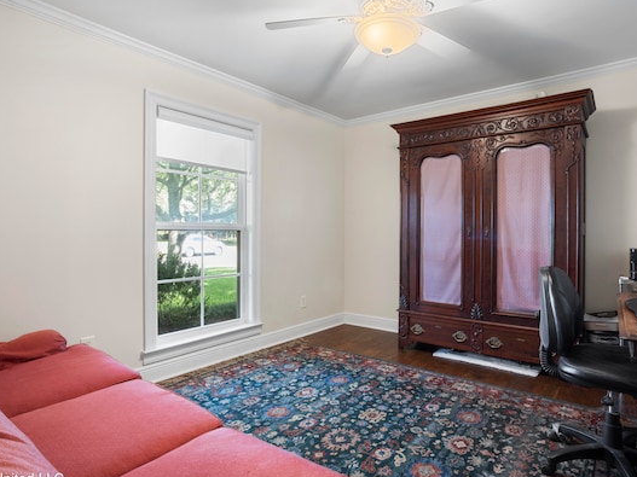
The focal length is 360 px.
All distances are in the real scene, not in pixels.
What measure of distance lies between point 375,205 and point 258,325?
2026 millimetres

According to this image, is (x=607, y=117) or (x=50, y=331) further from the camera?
(x=607, y=117)

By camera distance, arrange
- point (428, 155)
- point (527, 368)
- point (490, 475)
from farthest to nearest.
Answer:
point (428, 155) > point (527, 368) > point (490, 475)

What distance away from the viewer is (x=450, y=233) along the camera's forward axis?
337 cm

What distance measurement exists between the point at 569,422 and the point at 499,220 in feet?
5.42

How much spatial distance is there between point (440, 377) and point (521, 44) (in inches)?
106

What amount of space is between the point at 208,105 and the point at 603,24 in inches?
122

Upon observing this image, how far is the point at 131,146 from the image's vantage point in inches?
111

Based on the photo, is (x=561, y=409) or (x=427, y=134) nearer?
(x=561, y=409)

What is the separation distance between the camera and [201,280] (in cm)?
335

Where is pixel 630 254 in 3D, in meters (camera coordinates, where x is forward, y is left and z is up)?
(2.60, -2.42, -0.12)

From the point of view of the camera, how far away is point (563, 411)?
86.5 inches

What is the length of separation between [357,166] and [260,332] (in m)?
2.40

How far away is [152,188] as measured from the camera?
2930 mm

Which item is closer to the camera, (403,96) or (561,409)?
(561,409)

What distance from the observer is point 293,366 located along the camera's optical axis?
3.14 meters

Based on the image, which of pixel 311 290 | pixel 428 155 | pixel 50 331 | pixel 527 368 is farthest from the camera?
pixel 311 290

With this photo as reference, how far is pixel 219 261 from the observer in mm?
3497

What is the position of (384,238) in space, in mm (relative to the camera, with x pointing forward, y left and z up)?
(4391, -838, -2)

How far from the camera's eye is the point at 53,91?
249cm

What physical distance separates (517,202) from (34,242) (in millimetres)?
3605

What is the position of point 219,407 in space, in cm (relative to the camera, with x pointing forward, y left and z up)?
(243, 65, -113)

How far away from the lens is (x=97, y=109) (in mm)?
2666
